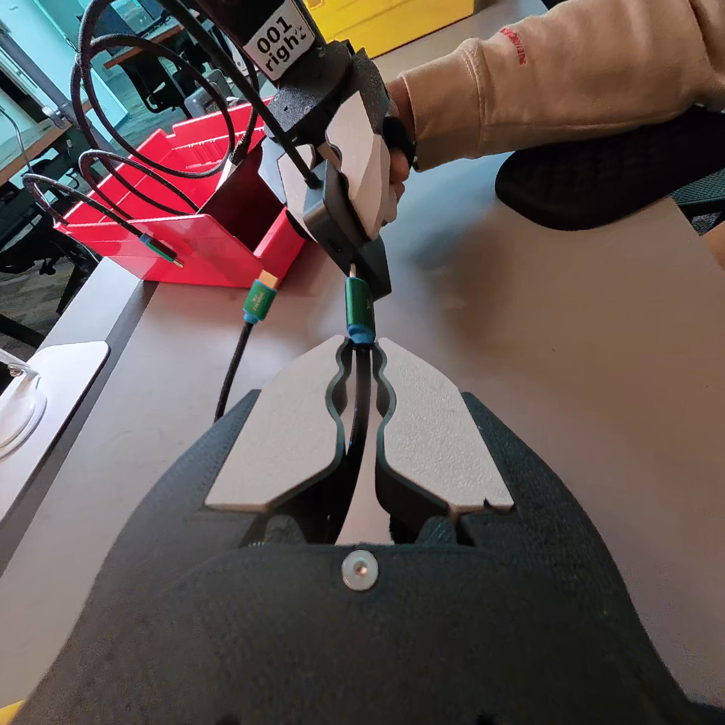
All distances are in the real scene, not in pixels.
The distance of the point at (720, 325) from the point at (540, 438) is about thirteen centimetres.
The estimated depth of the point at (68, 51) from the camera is four hundred six centimetres.
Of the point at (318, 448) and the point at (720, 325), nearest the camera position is the point at (318, 448).
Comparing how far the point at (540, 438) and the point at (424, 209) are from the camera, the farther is the point at (424, 209).
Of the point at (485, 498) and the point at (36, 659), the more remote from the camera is the point at (36, 659).
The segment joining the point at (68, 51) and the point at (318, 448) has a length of six hundred ninety-seven centimetres.
